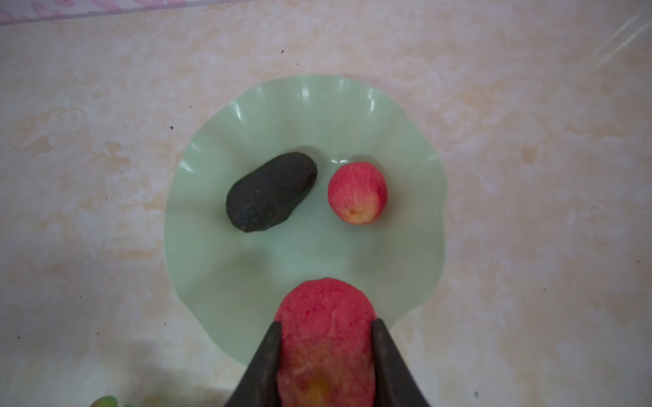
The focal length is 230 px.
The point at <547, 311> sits 20 centimetres from the camera.
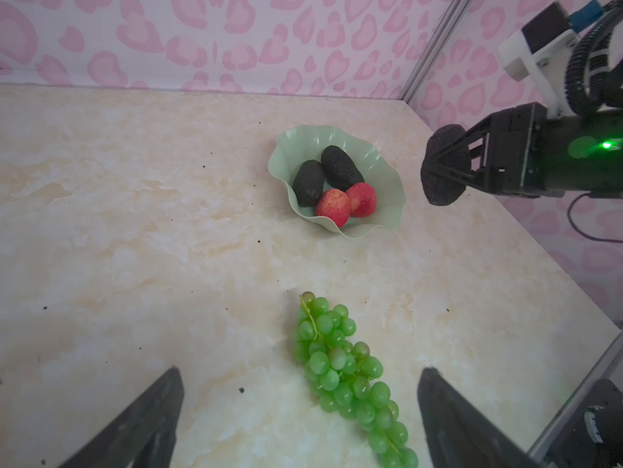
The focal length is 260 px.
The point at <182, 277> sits 31 centimetres from the camera.
